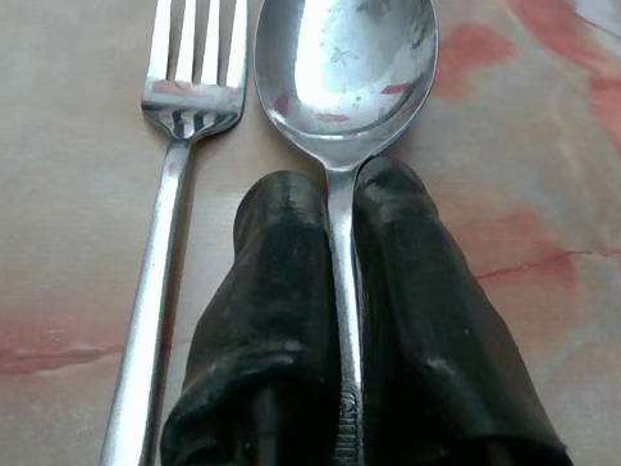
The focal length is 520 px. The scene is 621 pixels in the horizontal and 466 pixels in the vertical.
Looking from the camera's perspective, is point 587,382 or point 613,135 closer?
point 587,382

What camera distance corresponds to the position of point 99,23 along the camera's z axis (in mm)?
130

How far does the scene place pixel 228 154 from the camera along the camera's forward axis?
0.373ft

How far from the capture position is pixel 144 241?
100mm

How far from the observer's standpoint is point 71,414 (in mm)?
82

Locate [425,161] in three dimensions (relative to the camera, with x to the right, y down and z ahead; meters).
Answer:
(0.028, -0.017, 0.125)

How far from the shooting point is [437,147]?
0.418 ft

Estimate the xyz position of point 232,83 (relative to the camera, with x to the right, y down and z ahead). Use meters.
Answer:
(-0.017, -0.033, 0.118)

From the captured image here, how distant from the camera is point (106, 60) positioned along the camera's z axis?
0.12 m

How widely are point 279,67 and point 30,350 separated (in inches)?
3.00

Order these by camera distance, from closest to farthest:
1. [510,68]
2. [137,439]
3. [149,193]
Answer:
[137,439] < [149,193] < [510,68]

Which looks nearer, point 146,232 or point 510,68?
point 146,232

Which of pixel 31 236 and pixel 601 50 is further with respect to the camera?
pixel 601 50

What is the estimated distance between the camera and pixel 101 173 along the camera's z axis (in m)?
0.11

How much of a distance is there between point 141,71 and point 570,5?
13.7cm

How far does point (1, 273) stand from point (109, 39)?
6.4cm

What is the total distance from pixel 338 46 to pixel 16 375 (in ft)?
0.30

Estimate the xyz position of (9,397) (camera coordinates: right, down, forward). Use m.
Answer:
(-0.049, 0.027, 0.083)

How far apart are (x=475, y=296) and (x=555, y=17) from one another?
0.451ft

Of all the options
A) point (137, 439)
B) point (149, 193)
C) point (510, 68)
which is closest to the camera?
point (137, 439)

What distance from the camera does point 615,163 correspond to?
0.13 meters

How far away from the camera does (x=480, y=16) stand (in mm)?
159

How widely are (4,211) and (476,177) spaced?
10.3 cm
